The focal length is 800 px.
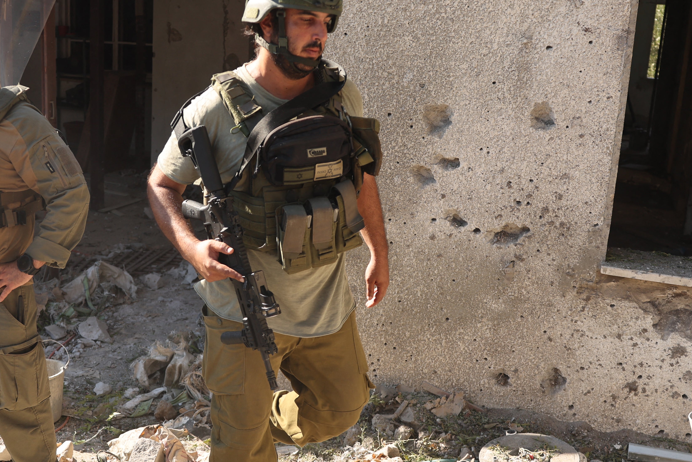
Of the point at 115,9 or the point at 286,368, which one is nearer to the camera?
the point at 286,368

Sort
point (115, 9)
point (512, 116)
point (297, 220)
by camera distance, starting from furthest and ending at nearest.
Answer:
point (115, 9) > point (512, 116) > point (297, 220)

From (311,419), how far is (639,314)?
4.74ft

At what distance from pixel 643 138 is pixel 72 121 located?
6741 mm

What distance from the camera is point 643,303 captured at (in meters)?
3.25

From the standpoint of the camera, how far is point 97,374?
412 centimetres

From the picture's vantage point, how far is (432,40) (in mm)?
3234

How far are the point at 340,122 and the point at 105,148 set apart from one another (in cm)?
665

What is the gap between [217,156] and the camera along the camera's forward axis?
2.29 meters

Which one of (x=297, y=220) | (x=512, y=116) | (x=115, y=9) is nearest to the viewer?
(x=297, y=220)

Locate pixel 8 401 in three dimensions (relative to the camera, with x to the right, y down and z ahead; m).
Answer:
(-1.08, 0.54, 2.46)

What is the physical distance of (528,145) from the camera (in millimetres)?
3214

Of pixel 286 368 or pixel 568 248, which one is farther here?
pixel 568 248

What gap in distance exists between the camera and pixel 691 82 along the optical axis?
7828 millimetres

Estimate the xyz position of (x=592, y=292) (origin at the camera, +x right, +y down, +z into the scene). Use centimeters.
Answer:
(97, 24, 328)

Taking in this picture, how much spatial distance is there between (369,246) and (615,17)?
49.6 inches

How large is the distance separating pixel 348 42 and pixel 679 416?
1.99 metres

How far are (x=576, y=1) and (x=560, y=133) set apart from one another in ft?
1.62

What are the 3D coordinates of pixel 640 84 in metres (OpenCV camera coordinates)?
(3.64, -1.83, 10.28)

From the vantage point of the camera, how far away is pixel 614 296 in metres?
3.26

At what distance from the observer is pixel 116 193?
767cm

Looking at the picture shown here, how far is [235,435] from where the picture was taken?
7.69ft

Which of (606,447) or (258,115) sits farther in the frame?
(606,447)
